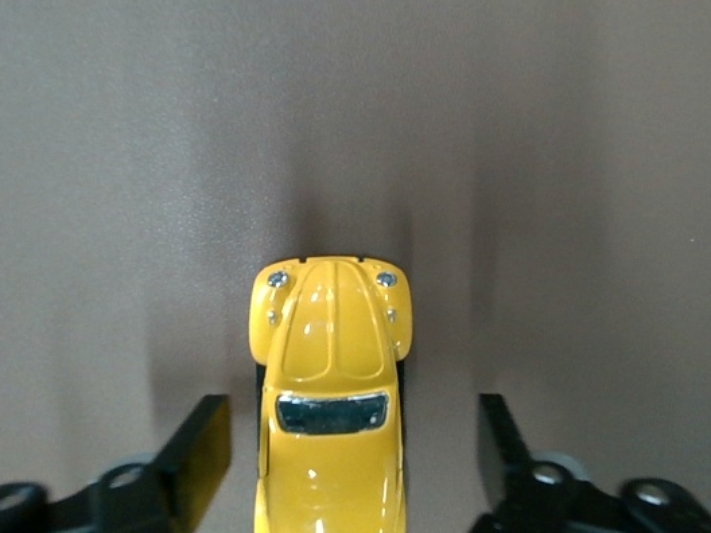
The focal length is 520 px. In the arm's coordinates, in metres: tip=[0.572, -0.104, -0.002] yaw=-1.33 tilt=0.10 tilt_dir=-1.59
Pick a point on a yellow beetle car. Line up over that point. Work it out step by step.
Yellow beetle car: at (330, 323)
Going straight down, the gripper lands at: (353, 413)
Offset right in the image ≈ -0.006 m
Offset up in the image ≈ 0.035 m
Image right, in the arm's axes = (cos(yaw), sin(yaw)) = (cos(-1.33), sin(-1.33)) = (0.238, -0.971)
Image up, in the arm's axes = (-sin(yaw), cos(yaw)) = (0.971, 0.238)
Move = offset right × image right + offset up × image up = -0.006 × (0.238, -0.971) + 0.035 × (0.971, 0.238) = (0.033, 0.014) m
Goal = tip + move = (0.572, -0.104) + (0.033, 0.014) = (0.605, -0.090) m
Distance to move = √(0.033² + 0.014²) = 0.036 m
Already lined up (within 0.02 m)? 0.036 ≥ 0.02, so no
